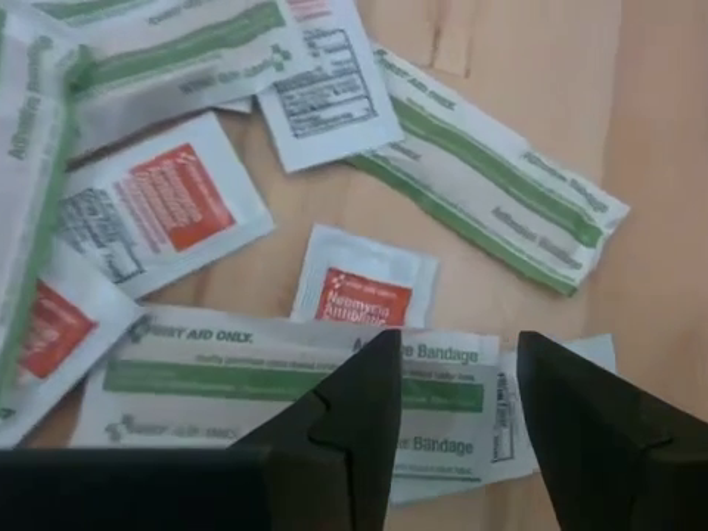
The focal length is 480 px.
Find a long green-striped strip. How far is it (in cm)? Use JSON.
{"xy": [422, 126], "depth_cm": 12.9}
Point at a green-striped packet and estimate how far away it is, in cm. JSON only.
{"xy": [521, 207], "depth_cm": 13.1}
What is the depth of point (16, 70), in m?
0.10
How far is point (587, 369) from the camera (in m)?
0.08
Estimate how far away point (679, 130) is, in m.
0.15
